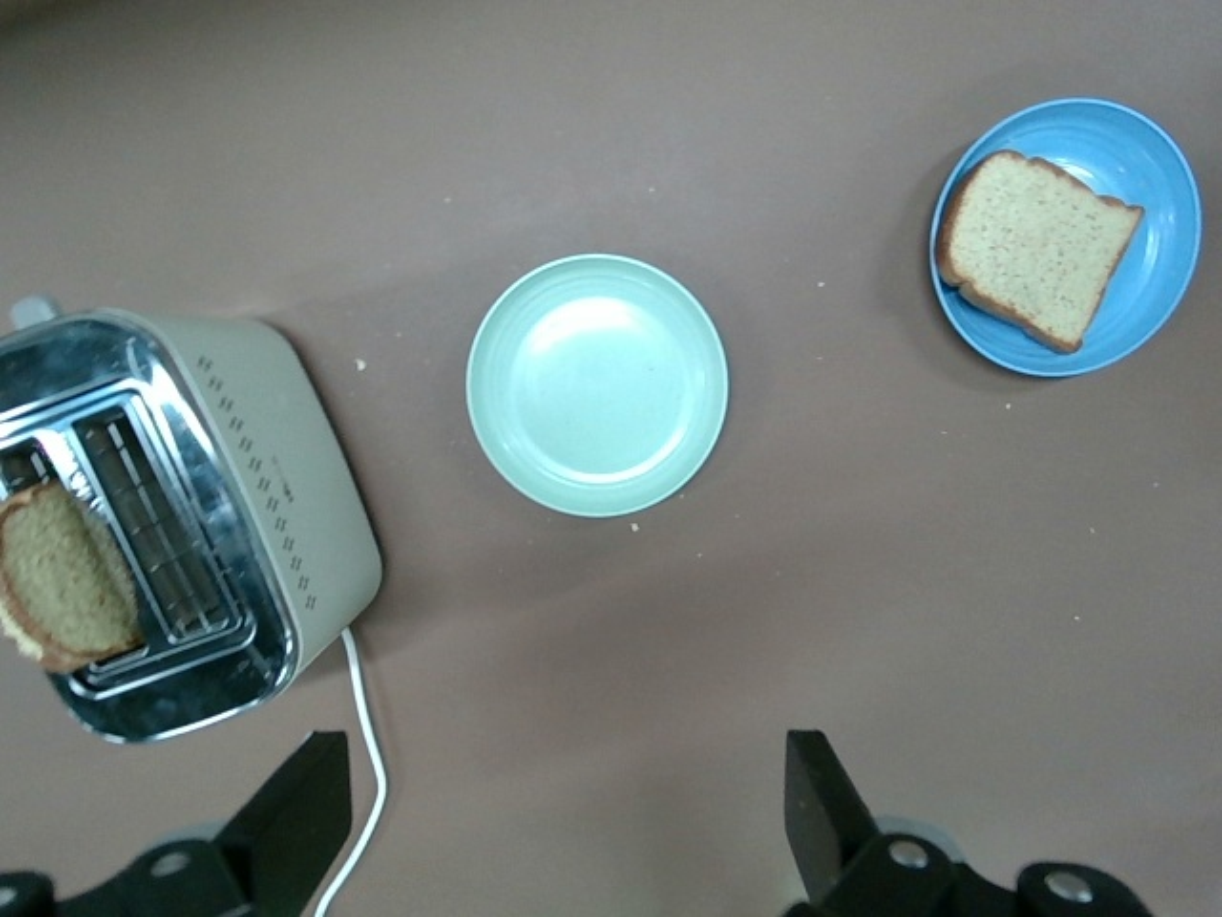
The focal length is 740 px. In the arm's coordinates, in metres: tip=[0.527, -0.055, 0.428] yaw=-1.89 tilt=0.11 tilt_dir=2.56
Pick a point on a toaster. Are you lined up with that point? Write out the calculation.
Toaster: pixel (180, 425)
Where the gripper would land: (619, 441)
Offset right in the image ≈ -0.241 m
Offset up in the image ≈ 0.040 m
Image right, in the arm's axes = (cos(yaw), sin(yaw)) = (cos(-1.89), sin(-1.89)) = (-0.314, -0.949)
Image up, in the arm's axes = (-sin(yaw), cos(yaw)) = (0.949, -0.314)
Move = offset right * image right + offset up * image up = -0.241 * (-0.314, -0.949) + 0.040 * (0.949, -0.314) = (0.114, 0.216) m
New position = tip + move = (0.527, -0.055) + (0.114, 0.216) = (0.641, 0.161) m
Length of the move = sqrt(0.114^2 + 0.216^2) = 0.244 m
Lined up (within 0.02 m)? 0.244 >= 0.02, so no
